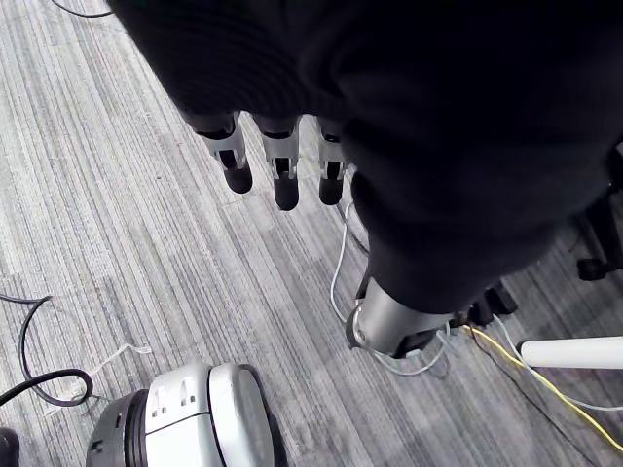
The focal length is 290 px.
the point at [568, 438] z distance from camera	63.8 cm
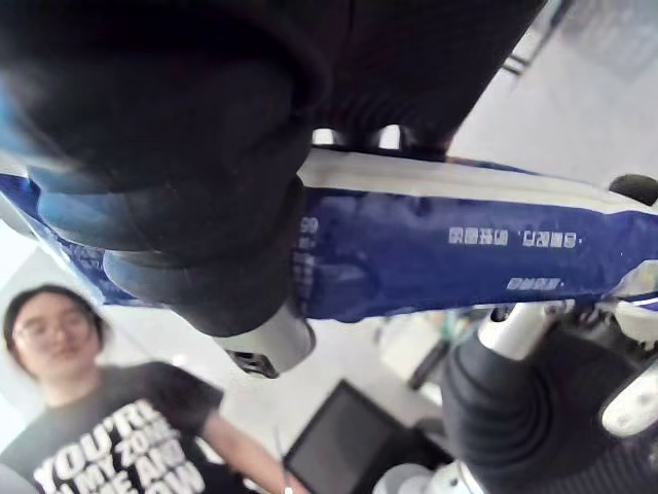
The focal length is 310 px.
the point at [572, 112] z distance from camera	52.3 cm
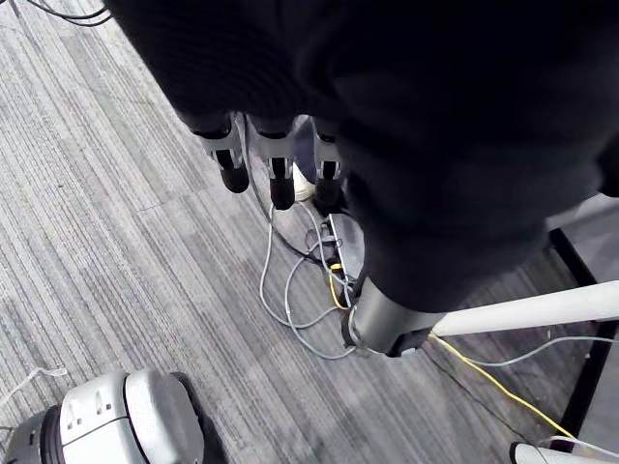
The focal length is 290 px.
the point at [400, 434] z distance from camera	63.2 cm
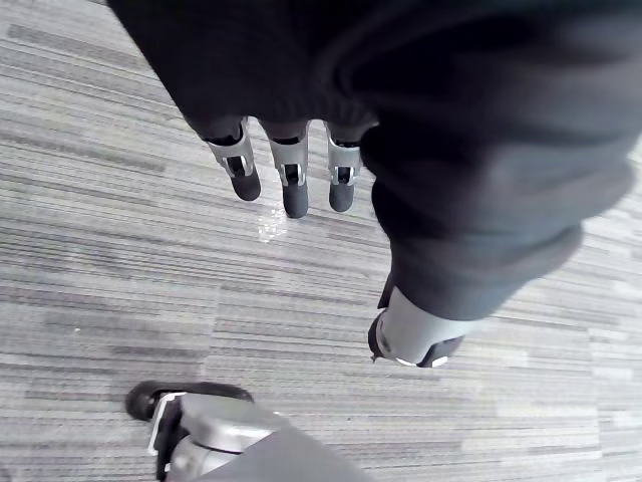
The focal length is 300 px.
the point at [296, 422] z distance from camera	53.1 cm
